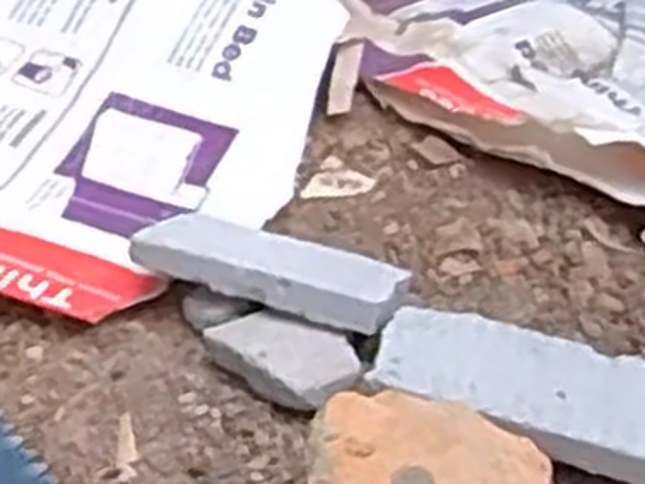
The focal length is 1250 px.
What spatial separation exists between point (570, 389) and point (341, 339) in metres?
0.120

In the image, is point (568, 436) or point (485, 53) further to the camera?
point (485, 53)

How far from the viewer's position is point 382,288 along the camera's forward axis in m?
0.659

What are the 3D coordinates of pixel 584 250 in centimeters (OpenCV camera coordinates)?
(15.9, 0.6, 76.2)

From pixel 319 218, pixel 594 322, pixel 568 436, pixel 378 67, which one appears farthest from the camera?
pixel 378 67

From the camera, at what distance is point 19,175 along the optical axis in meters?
0.779

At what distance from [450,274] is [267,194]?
0.412 ft

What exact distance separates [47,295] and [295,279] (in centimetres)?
13.8

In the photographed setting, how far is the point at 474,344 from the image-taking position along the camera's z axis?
0.634 meters

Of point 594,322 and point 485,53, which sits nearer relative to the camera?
point 594,322

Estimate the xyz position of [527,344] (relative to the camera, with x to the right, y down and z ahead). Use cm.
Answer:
(10.5, 5.3, 63.7)

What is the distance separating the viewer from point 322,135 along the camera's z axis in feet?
2.757

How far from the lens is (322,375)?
63.1cm

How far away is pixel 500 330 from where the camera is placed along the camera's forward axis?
2.114 feet

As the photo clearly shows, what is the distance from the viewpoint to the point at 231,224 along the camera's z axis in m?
0.733

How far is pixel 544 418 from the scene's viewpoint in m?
0.593

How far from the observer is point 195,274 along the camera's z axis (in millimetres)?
662

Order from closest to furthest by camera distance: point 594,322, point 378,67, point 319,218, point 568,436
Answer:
point 568,436
point 594,322
point 319,218
point 378,67

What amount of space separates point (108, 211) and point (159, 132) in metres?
0.075

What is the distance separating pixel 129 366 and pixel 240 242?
3.88 inches

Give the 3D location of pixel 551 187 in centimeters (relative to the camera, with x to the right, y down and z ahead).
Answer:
(14.8, -3.5, 81.5)

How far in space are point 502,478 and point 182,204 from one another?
310 millimetres

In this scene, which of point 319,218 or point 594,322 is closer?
point 594,322
